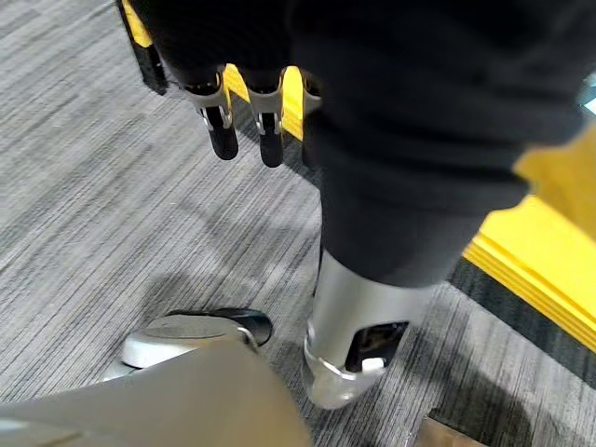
* **the surface at column 64, row 216 depth (from camera):** 51.6 cm
* **estimated depth of the surface at column 340, row 321:** 10.6 cm
* **spatial distance the surface at column 469, row 432 to the surface at column 102, row 129:** 92.3 cm
* **depth to the surface at column 118, row 200:** 54.0 cm
* **3D dist the surface at column 57, row 238 to the surface at column 118, row 200:** 11.8 cm
